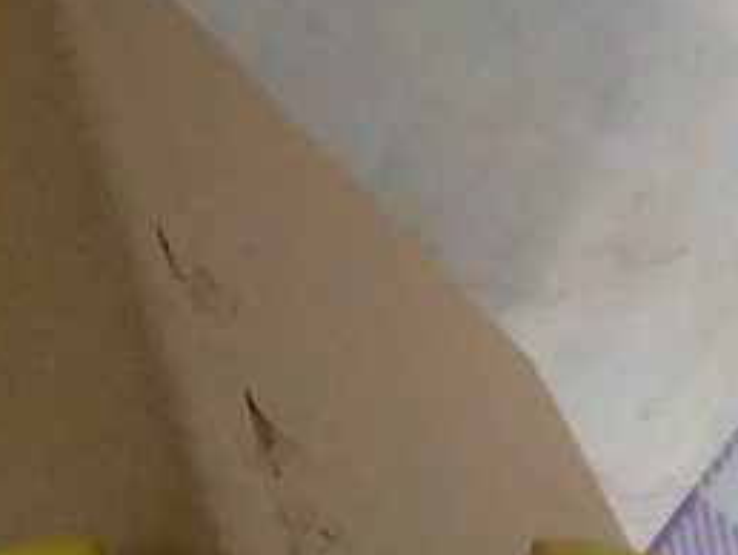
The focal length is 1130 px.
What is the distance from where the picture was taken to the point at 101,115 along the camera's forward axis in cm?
12.4

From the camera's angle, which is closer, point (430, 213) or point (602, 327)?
point (430, 213)

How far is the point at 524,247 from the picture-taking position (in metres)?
0.430

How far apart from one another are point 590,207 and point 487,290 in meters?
0.059

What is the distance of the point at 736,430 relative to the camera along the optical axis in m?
0.792

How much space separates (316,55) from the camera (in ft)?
0.984

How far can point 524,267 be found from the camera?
0.438 meters

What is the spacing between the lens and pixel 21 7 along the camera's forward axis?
0.140m

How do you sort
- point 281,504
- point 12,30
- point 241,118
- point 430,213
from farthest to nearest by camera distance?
1. point 430,213
2. point 241,118
3. point 12,30
4. point 281,504

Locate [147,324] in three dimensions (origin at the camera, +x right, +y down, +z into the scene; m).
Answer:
(-0.021, 0.004, 0.107)

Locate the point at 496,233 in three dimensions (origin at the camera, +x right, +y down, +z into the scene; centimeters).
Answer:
(4.6, -1.7, 41.2)

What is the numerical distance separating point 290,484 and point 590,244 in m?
0.370

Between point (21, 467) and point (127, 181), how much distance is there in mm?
32

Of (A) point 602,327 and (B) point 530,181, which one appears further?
(A) point 602,327

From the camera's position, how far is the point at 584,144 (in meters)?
0.422

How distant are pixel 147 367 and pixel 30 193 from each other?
0.037 meters

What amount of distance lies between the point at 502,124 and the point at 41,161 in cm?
26.6

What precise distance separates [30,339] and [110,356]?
0.061ft

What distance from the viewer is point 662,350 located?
0.582 m

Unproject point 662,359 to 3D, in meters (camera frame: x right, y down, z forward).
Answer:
(0.149, 0.040, 0.587)

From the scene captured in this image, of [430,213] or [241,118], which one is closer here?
[241,118]

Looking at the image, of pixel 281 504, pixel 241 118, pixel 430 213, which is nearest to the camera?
pixel 281 504

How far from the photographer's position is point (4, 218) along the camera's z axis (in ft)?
0.441
